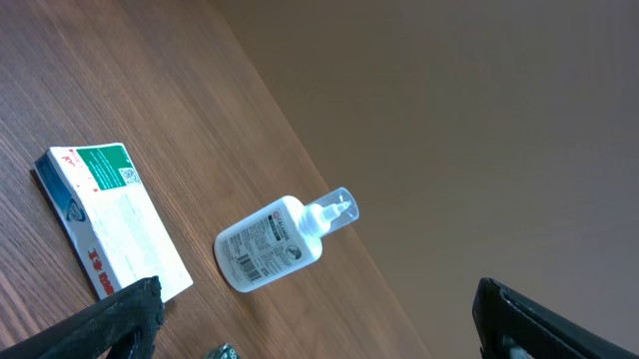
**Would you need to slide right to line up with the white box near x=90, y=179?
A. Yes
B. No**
B. No

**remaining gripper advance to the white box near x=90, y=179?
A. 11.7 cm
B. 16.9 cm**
A. 11.7 cm

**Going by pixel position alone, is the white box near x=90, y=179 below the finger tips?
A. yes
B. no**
B. no

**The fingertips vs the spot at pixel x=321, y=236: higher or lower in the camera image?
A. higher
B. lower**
B. lower

